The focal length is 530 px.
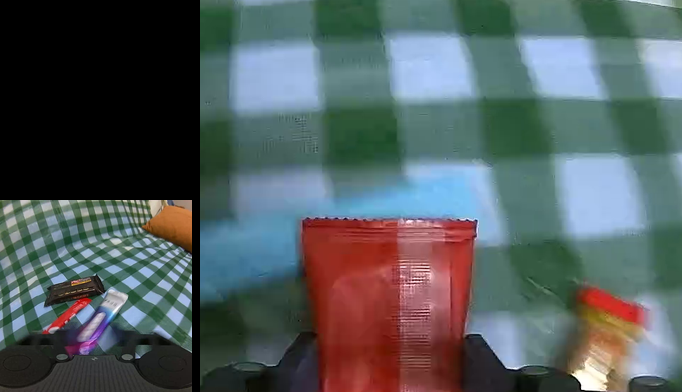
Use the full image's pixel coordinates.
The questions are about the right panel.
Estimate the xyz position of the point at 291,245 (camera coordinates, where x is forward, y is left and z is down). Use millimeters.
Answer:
(169, 49, 16)

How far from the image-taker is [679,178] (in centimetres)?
20.7

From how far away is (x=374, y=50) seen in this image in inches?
7.90

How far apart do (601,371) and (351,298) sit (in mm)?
91

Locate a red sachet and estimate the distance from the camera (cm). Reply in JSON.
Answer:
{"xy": [391, 311], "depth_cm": 14.7}

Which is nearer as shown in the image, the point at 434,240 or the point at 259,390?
the point at 259,390

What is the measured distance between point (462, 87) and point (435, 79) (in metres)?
0.011

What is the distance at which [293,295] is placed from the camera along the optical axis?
0.164 meters

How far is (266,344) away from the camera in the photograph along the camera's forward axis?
6.17 inches

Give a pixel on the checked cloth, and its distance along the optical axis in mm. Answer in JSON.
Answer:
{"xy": [409, 64], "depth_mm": 201}

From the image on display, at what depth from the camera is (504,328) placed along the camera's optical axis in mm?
173

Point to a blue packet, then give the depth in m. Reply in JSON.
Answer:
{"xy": [239, 255], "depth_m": 0.165}

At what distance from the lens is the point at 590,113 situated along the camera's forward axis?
0.685 feet

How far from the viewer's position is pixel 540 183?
193 mm

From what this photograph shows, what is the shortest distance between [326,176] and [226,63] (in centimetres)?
6.3

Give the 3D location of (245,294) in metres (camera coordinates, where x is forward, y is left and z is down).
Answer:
(0.161, 0.063, 0.032)

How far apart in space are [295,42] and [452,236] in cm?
10.2

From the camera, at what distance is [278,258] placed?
0.546 feet

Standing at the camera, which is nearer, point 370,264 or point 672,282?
point 370,264
